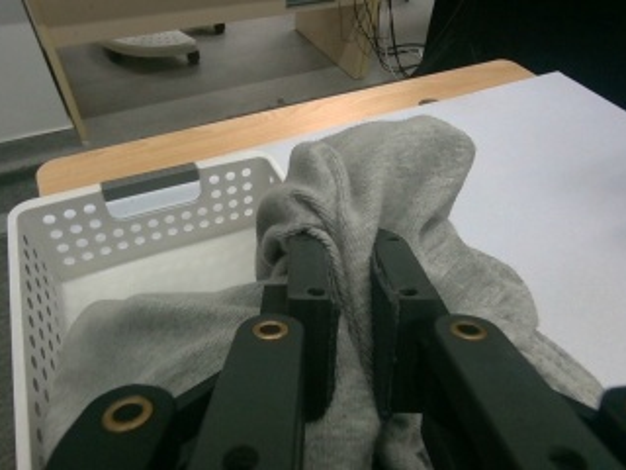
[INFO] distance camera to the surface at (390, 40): 198 cm
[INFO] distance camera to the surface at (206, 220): 39 cm
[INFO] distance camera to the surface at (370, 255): 10 cm
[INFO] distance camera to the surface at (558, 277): 42 cm
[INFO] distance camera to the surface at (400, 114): 60 cm
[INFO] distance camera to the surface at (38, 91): 133 cm
